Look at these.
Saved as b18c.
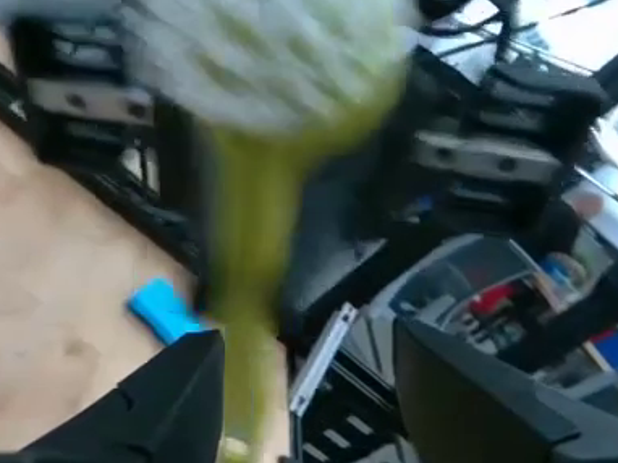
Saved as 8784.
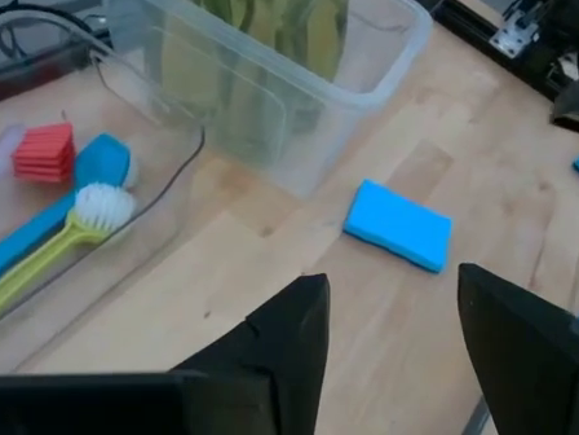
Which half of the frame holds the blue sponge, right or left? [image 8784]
Right
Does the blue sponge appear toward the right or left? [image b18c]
Left
